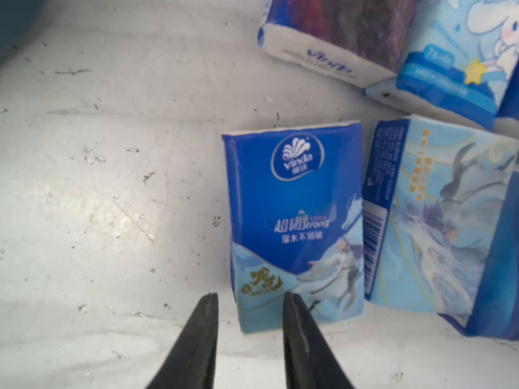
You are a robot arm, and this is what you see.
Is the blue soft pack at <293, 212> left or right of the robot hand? right
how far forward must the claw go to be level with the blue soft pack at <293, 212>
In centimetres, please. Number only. 1.0
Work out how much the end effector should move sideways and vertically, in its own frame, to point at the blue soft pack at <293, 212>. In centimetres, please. right 1.4; up 3.5
